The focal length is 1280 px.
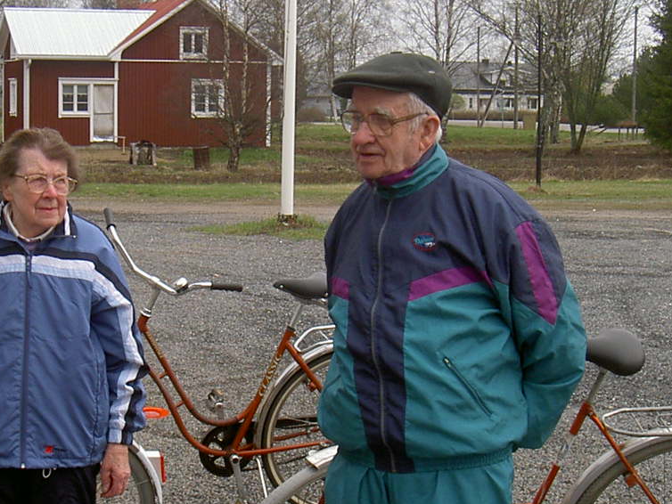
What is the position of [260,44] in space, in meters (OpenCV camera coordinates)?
(-2.59, -7.11, 44.02)

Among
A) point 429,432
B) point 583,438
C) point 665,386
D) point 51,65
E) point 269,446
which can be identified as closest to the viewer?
point 429,432

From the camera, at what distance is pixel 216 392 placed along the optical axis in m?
5.84

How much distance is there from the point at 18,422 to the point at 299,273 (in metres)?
9.84

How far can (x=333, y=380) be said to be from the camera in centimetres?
318

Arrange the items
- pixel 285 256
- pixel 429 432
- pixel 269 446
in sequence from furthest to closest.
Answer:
1. pixel 285 256
2. pixel 269 446
3. pixel 429 432

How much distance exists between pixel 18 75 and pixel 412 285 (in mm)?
48173

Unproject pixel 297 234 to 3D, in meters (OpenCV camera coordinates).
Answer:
(-0.55, -0.25, 18.10)

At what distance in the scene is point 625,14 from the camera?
5883cm

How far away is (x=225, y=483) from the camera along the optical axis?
6.17 m

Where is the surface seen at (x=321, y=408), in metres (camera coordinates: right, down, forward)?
(-0.04, 0.39, 3.22)

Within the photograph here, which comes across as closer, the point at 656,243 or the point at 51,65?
the point at 656,243

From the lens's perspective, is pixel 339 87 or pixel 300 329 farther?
pixel 300 329

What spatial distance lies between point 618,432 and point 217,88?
38.5 m

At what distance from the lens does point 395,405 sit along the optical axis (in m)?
3.01

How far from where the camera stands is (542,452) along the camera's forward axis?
6729mm

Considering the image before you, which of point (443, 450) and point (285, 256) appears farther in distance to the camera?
point (285, 256)

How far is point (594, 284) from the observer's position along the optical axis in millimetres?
13257

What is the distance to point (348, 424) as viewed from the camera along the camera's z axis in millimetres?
3087

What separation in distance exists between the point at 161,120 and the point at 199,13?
4287 mm

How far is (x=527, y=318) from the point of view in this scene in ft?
10.0

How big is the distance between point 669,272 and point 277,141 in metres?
38.1

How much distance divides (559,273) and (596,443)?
14.5 ft
